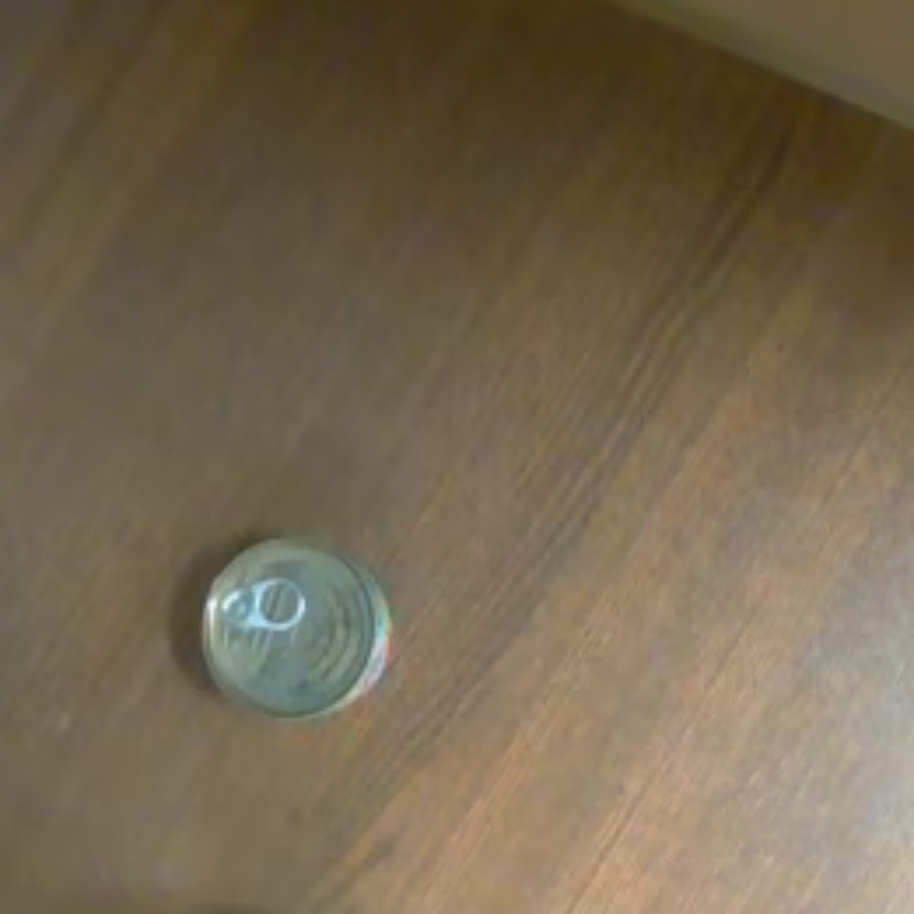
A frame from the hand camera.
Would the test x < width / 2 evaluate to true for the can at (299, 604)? yes
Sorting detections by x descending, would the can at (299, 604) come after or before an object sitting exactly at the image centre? after
